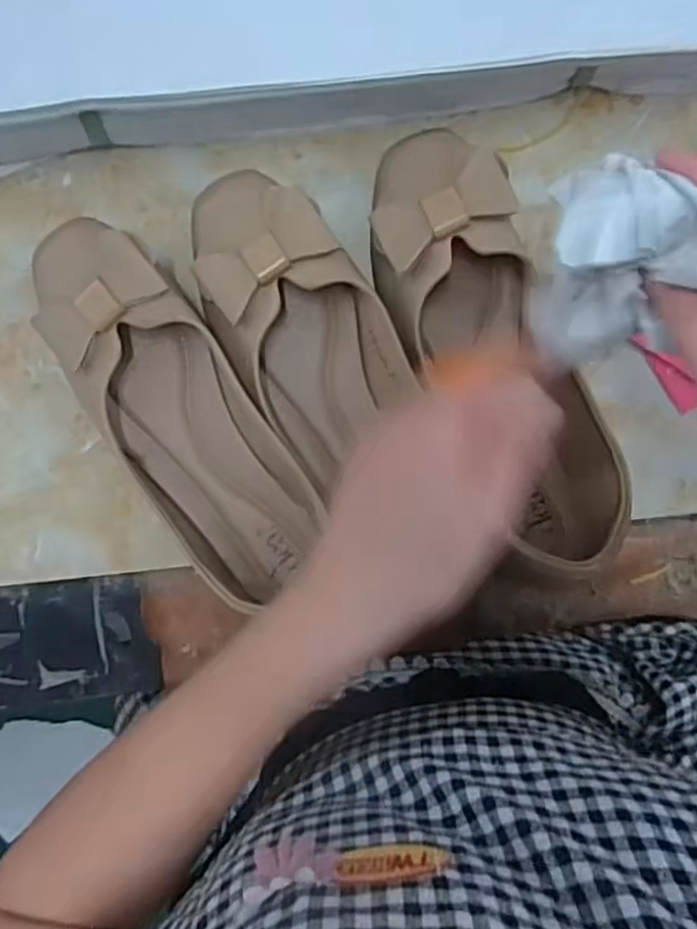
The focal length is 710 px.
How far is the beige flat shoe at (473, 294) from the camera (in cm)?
38.8
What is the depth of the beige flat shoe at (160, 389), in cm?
40.2
